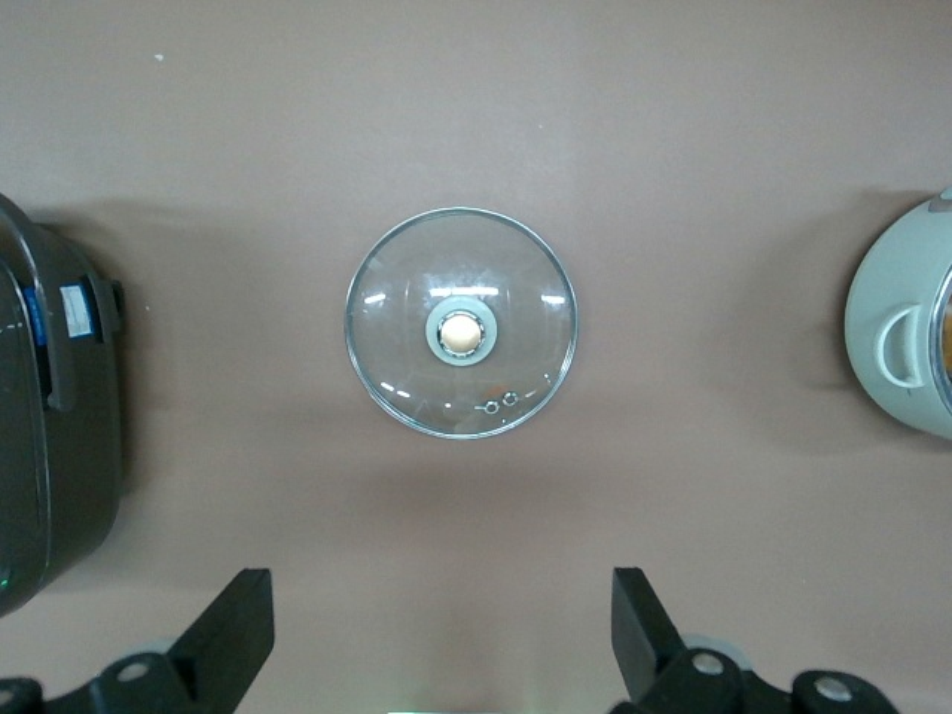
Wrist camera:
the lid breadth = 23.7 cm
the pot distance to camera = 49.6 cm
